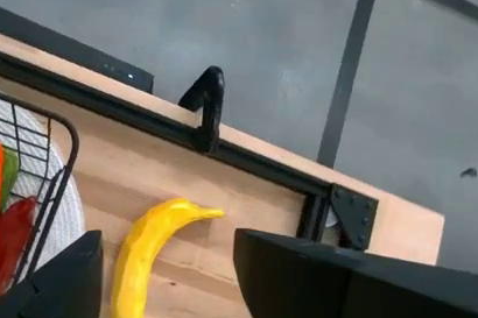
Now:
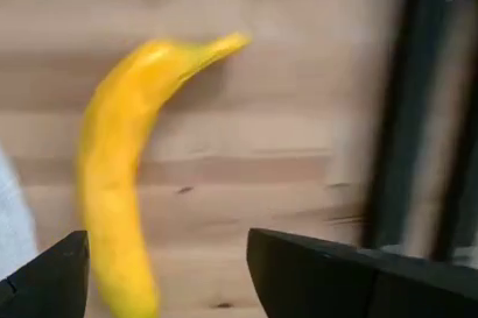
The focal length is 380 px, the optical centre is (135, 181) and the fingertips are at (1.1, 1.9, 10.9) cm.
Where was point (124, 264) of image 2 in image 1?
[132, 308]
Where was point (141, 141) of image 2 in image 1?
[161, 245]
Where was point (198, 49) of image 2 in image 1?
[201, 209]
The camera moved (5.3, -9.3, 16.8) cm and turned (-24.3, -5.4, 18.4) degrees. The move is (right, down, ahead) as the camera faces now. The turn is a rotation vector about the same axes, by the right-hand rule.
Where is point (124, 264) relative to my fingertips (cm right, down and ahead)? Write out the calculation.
In image 1: (132, 308)
Lens distortion: small
Corrected for the turn = (132, 308) rotated by (24.3, 5.4, -18.4) degrees = (181, 134)
Shift in y = 134 - 264 = -130 px
Pixels from centre = 134 - 181 = -47 px
Depth = (focal length * move down - pixels from centre * move ahead) / shift = (380 * (-9.3) - (-47) * 16.8) / (-130) = (-3534 - (-789.6)) / (-130) = -2744.4 / (-130) = 21.1 cm
Right of the camera = (x - centre x) * depth / focal length = (124 - 135) * 21.1 / 380 = -0.6 cm
Down from the camera = (y - centre y) * depth / focal length = (264 - 181) * 21.1 / 380 = 4.6 cm
Offset = (right, down, depth) - fingertips = (-0.6, 4.6, 21.1) - (1.1, 1.9, 10.9) = (-1.7, 2.7, 10.2) cm
Is that point where the fingertips would close? no
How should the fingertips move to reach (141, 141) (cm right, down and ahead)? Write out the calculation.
In image 1: (161, 245)
Lens distortion: small
Corrected for the turn = (161, 245) rotated by (24.3, 5.4, -18.4) degrees = (191, 65)
Shift in y = 65 - 141 = -76 px
Pixels from centre = 65 - 181 = -116 px
Depth = (focal length * move down - pixels from centre * move ahead) / shift = (380 * (-9.3) - (-116) * 16.8) / (-76) = (-3534 - (-1948.8)) / (-76) = -1585.2 / (-76) = 20.9 cm
Right of the camera = (x - centre x) * depth / focal length = (141 - 135) * 20.9 / 380 = 0.3 cm
Down from the camera = (y - centre y) * depth / focal length = (141 - 181) * 20.9 / 380 = -2.2 cm
Offset = (right, down, depth) - fingertips = (0.3, -2.2, 20.9) - (1.1, 1.9, 10.9) = (-0.8, -4.1, 10.0) cm
Is that point where the fingertips would close? no
